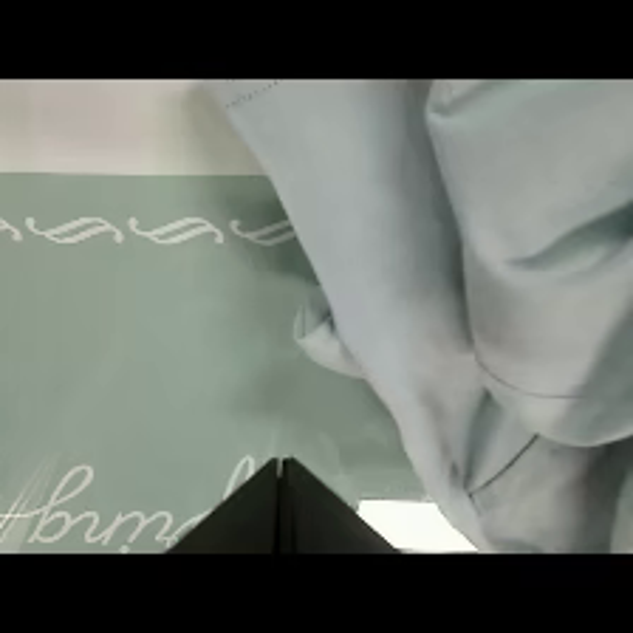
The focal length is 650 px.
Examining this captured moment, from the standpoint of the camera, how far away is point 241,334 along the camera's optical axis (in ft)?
0.840

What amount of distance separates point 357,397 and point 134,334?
0.094 meters

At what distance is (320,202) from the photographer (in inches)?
7.48

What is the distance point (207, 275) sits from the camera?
0.247 metres

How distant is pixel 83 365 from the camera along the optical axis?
259 millimetres

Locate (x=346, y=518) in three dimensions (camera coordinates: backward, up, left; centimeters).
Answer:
(-14.8, -3.8, -1.6)

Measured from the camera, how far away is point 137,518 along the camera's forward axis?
11.21 inches

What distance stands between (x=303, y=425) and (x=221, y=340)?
0.166 feet

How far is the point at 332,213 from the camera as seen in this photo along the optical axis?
190 mm

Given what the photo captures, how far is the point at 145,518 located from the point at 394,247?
0.553 ft

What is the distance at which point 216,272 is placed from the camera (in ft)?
0.810

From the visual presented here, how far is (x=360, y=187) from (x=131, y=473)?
0.158 meters

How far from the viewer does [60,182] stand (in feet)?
0.768

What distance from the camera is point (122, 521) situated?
285 mm

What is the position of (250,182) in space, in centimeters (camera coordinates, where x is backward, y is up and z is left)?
(-23.5, 6.1, 0.9)

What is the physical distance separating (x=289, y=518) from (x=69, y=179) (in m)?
0.147

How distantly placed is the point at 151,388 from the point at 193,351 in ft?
0.078

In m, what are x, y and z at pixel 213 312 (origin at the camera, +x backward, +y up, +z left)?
(-0.252, 0.015, 0.024)
